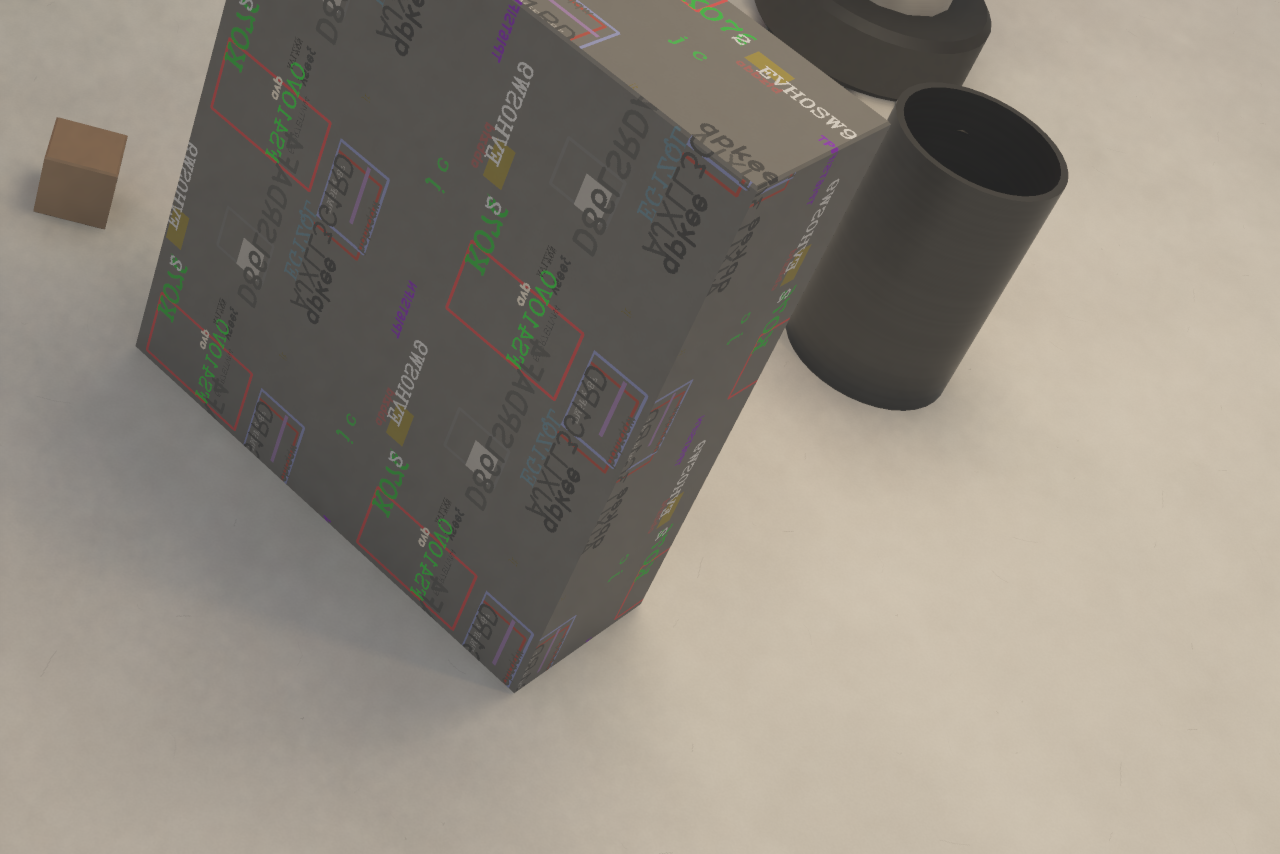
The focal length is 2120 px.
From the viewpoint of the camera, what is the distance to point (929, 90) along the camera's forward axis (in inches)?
30.92

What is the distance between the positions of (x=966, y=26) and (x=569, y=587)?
47.3 cm

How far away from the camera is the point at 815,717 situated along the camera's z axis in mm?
679

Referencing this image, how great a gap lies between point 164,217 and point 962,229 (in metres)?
0.28

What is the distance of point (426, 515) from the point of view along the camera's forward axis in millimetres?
635

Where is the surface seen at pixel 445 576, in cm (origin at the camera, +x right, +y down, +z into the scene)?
(-5.9, 4.5, 64.0)

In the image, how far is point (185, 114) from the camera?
792 millimetres

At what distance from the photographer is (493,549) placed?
62.3 cm

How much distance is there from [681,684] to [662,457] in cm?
10.0

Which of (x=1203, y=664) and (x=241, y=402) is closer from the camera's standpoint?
(x=241, y=402)

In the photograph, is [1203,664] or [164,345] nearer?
[164,345]

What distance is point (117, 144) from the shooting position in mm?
725

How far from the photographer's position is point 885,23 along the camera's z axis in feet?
3.15

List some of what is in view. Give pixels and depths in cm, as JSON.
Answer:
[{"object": "box", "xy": [498, 280], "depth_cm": 58.2}, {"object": "mug", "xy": [926, 246], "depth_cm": 76.2}]

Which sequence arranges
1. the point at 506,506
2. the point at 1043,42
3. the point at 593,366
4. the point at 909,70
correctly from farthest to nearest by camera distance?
the point at 1043,42
the point at 909,70
the point at 506,506
the point at 593,366

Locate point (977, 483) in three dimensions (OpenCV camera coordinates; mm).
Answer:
(127, 21, 797)

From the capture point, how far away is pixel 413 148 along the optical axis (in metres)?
0.58

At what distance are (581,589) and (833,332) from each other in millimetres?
213
